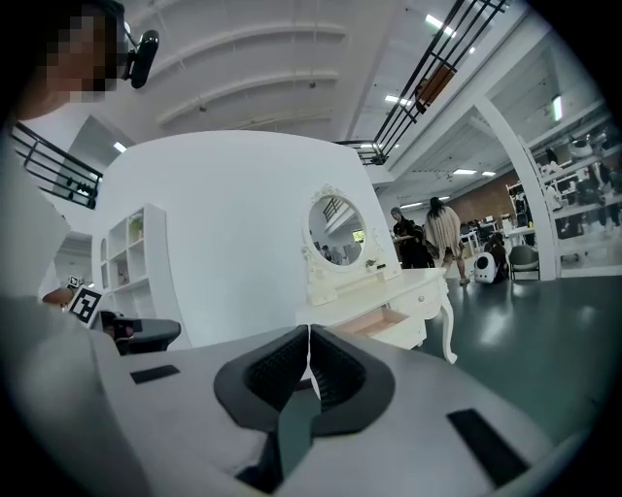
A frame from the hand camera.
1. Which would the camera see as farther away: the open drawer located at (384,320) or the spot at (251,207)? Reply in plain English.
The spot at (251,207), I'd say.
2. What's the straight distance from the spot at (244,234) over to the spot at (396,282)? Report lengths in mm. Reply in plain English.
Looks like 1146 millimeters.
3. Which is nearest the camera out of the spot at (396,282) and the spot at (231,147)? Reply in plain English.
Going with the spot at (396,282).
